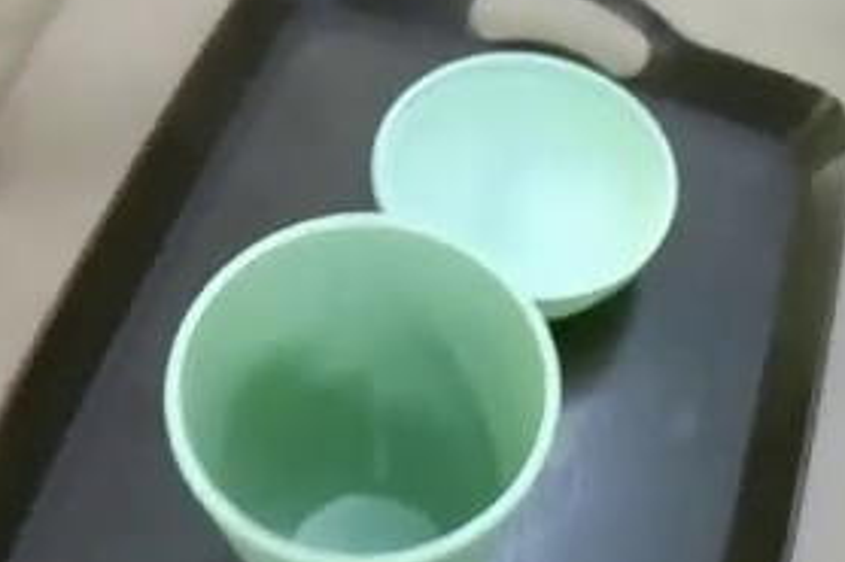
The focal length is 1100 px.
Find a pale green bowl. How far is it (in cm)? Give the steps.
Location: (527, 159)
Edge pixels: (411, 89), (656, 248)
Size in pixels = √((656 − 411)² + (248 − 89)²) = 292 px
True size ≈ 11.3 cm
Depth = focal length × true size ÷ size in pixels = 1100 × 11.3 ÷ 292 = 42.6 cm
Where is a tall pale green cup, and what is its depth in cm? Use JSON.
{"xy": [357, 375], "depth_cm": 31.7}
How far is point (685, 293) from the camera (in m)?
0.445
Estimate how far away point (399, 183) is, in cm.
41.0
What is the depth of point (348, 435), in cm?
35.1
